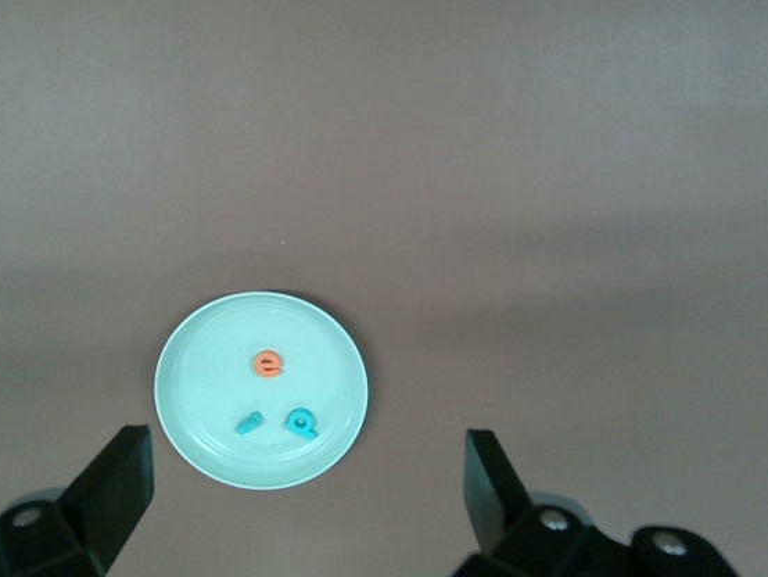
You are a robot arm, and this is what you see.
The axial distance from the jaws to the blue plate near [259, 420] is 33.8 centimetres.
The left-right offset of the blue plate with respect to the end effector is 7.1 centimetres to the left.
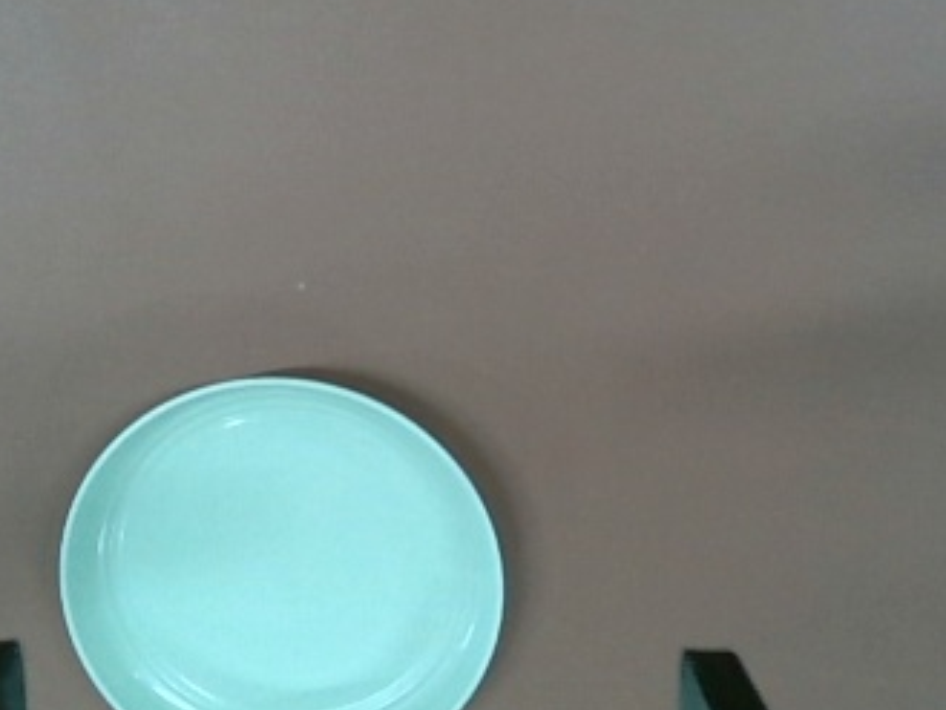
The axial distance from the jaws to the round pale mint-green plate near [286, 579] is 33.8 centimetres.
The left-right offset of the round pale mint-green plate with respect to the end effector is 5.5 centimetres to the left.
